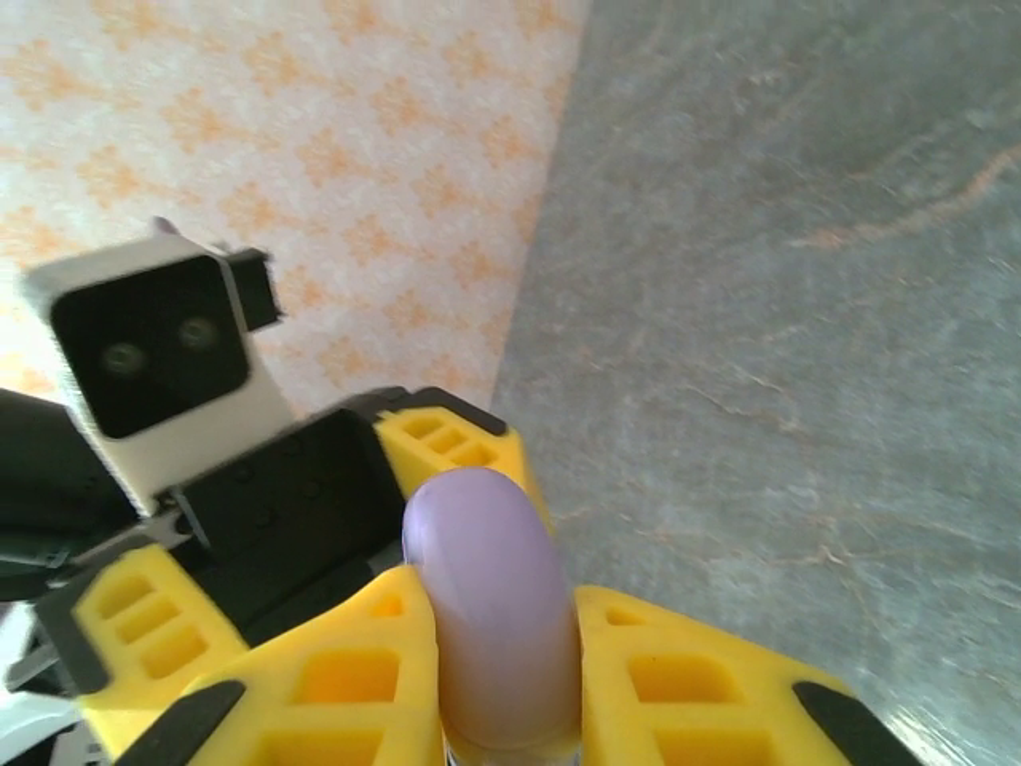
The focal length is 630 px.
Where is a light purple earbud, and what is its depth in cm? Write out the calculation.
Location: (480, 549)
Opposite edges: (437, 622), (571, 591)
Size in pixels = √((571 - 437)² + (622 - 591)²) = 138 px
Real size ≈ 1.8 cm
Distance = focal length × real size / size in pixels = 630 × 1.8 / 138 = 8.2 cm
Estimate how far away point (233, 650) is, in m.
0.117
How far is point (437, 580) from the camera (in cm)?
8.2
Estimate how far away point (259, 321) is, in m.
0.182
